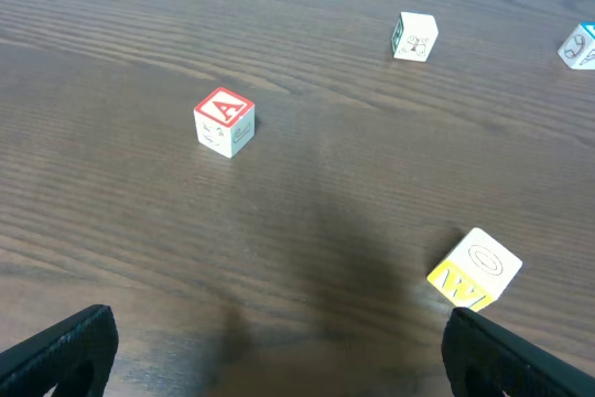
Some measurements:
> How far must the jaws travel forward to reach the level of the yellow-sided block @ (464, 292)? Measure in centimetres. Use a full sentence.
In the pointing direction, the distance still to close between the jaws and the yellow-sided block @ (464, 292) is 7.8 centimetres.
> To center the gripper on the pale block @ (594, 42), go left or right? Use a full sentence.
Compared with the jaws, the pale block @ (594, 42) is off to the right.
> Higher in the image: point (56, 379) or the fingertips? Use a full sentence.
In the image, the fingertips appear higher than point (56, 379).
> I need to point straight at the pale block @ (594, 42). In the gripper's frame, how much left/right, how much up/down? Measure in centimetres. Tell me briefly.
Go 28.5 centimetres right and 5.8 centimetres up.
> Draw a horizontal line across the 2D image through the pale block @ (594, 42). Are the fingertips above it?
No.
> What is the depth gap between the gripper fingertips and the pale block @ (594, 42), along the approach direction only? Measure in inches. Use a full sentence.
In the gripper's forward direction, the gap from the tips to the pale block @ (594, 42) measures 11.0 inches.
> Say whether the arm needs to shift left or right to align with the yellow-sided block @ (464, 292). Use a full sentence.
With respect to the fingers, the yellow-sided block @ (464, 292) is located on the right.
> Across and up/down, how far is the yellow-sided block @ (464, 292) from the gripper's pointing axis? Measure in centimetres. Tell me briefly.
You'd move 10.1 centimetres right and 5.6 centimetres down.
